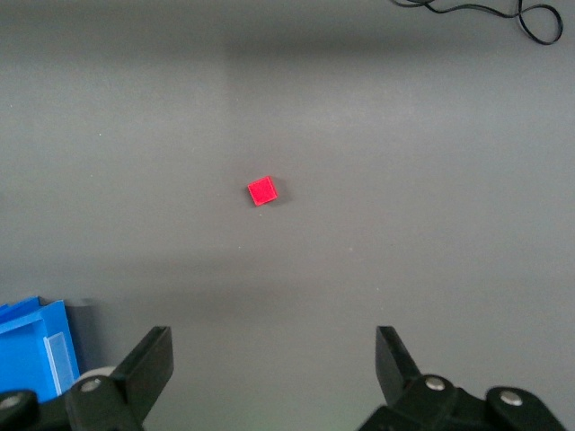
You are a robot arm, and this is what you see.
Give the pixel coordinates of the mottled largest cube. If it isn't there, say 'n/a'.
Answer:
n/a
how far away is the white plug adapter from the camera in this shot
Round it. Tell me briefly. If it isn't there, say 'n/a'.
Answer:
n/a
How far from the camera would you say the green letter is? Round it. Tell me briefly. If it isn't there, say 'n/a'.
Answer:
n/a
Can the camera see the red cube right now? (Y/N)
Answer:
Y
